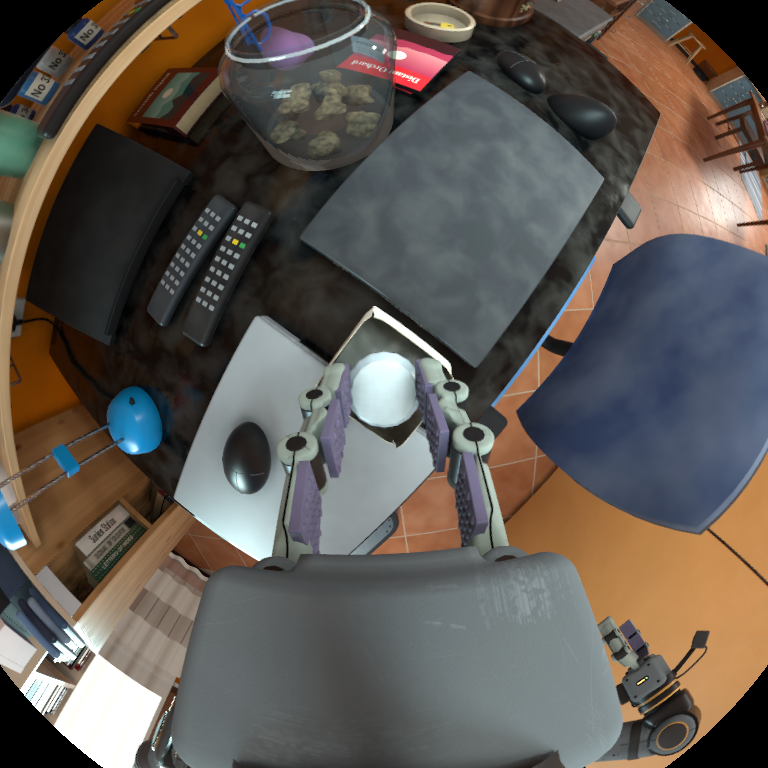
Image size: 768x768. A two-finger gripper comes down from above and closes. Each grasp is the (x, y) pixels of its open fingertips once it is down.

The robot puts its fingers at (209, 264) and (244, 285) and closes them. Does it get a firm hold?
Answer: Yes

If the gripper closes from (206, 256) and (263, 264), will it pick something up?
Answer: No

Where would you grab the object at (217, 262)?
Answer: [[201, 275], [258, 263]]

